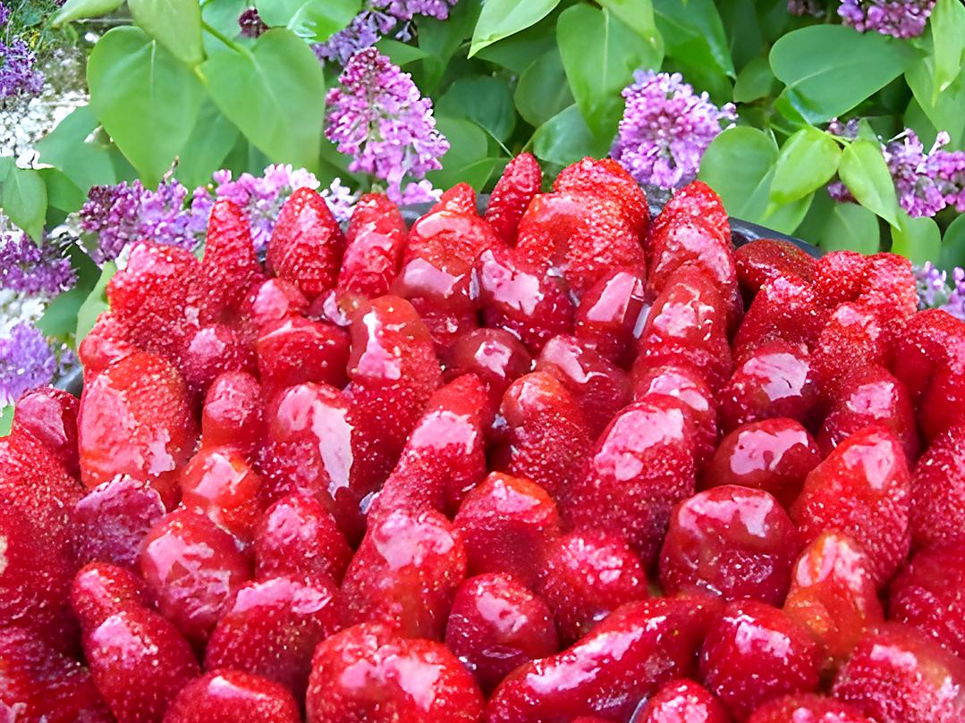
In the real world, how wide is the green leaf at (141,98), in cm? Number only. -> 5.4
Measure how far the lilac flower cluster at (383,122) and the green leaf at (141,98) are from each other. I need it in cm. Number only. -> 8.8
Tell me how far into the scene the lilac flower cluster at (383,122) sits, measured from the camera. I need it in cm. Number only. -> 58.8
